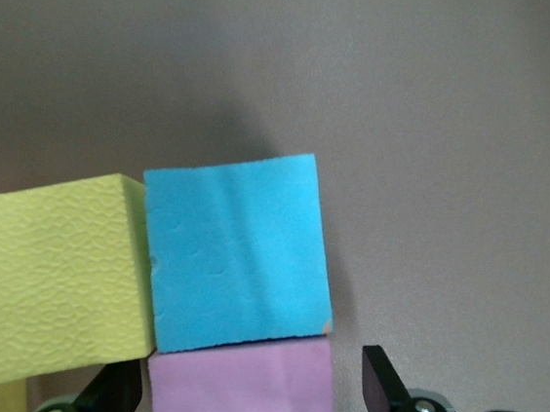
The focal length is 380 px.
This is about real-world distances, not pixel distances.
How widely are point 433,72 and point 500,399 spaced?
0.546ft

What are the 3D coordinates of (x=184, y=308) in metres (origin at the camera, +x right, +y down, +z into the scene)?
(-0.030, 0.034, 0.123)

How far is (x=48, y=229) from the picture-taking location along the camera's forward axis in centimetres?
11.9

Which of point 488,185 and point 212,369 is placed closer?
point 212,369

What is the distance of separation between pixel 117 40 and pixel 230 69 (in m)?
0.059

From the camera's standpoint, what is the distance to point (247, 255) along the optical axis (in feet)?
0.409

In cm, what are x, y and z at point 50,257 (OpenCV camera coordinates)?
(-7.1, 1.6, 11.8)

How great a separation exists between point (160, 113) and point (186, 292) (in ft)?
0.338

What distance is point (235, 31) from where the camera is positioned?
19.3cm

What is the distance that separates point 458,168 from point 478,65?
55mm

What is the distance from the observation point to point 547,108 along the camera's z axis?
193mm

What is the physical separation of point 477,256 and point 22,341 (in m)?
0.193

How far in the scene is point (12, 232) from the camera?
11.9 centimetres

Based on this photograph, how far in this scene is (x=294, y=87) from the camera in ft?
0.627

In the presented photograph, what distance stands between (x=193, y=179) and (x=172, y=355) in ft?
0.190

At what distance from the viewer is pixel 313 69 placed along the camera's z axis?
19.2cm

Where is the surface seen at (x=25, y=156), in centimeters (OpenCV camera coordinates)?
(-12.3, -2.5, 18.6)

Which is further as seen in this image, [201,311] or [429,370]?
[429,370]

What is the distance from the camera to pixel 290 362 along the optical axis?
120 mm

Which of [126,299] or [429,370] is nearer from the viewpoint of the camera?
[126,299]

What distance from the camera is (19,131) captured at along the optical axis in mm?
187
